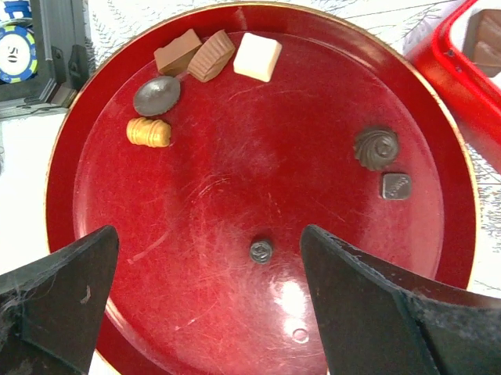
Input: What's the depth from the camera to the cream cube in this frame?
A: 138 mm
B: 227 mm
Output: B: 227 mm
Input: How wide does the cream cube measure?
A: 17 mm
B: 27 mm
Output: B: 27 mm
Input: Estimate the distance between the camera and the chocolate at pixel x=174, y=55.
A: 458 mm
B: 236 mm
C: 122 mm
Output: B: 236 mm
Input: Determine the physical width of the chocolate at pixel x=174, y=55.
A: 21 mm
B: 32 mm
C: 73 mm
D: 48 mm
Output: A: 21 mm
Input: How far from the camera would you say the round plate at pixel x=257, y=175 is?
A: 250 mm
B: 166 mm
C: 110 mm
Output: A: 250 mm
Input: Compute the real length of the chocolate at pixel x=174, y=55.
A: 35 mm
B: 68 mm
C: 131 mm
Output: A: 35 mm
